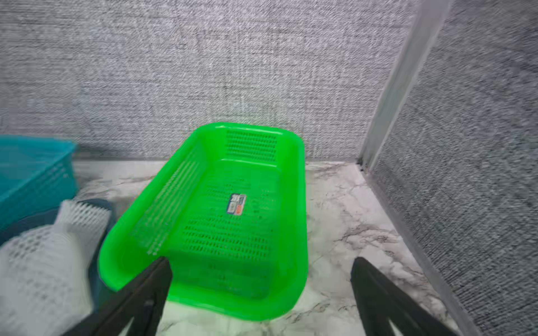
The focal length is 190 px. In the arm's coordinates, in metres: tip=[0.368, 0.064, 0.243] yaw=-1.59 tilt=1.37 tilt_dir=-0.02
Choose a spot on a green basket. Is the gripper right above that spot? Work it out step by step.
Green basket: pixel (293, 217)
Spot straight below the gripper: below the image
Gap right in the image ≈ 0.048 m
Gap up in the image ≈ 0.143 m
Image right, in the arm's axes = (cos(yaw), sin(yaw)) = (cos(-1.59), sin(-1.59)) = (-0.019, -1.000)
Image up, in the arm's axes = (-sin(yaw), cos(yaw)) = (1.000, -0.019)
Move = gap right × image right + gap up × image up = 0.048 × (-0.019, -1.000) + 0.143 × (1.000, -0.019) = (0.142, -0.051) m
Goal = tip + move = (0.368, 0.064) + (0.142, -0.051) = (0.510, 0.013) m
Length of the move = √(0.142² + (-0.051)²) = 0.151 m
Lined up (within 0.02 m)? 0.151 ≥ 0.02, so no
